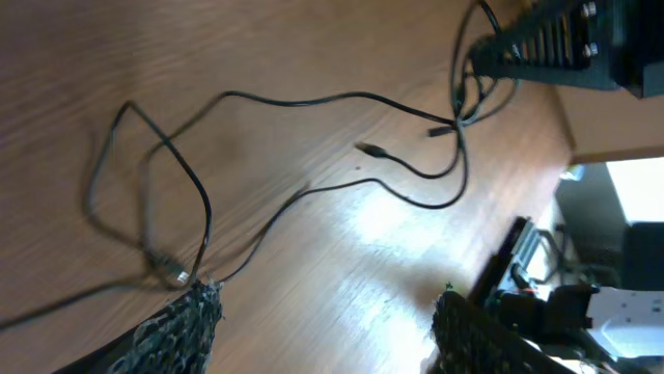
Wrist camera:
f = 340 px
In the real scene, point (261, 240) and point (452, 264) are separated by 0.313 m, point to point.
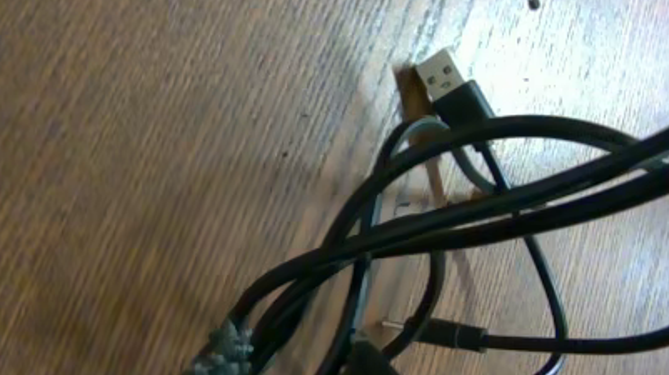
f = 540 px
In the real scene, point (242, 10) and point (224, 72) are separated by 0.018 m, point to point.
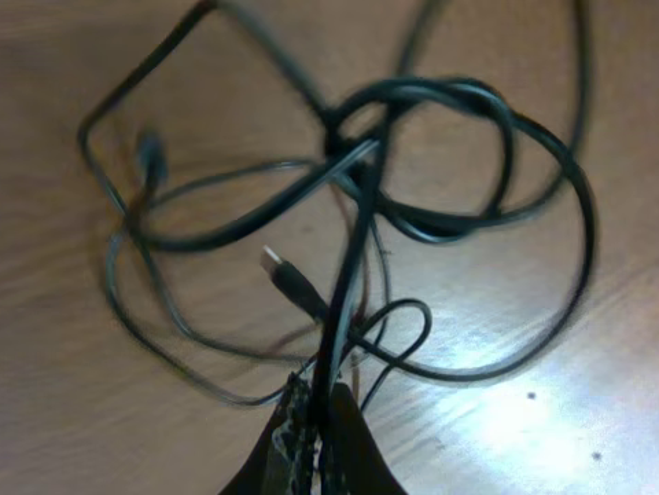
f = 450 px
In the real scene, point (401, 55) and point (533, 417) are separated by 0.260 m, point to point.
